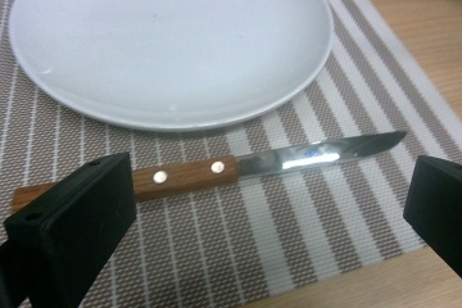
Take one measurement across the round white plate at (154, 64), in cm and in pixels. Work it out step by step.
Physical size ≈ 16.3 cm
Edge pixels: (21, 65), (322, 65)
Apparent size = 322 - 21 = 301 px
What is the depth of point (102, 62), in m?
0.169
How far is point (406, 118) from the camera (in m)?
0.174
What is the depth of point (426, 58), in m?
0.206
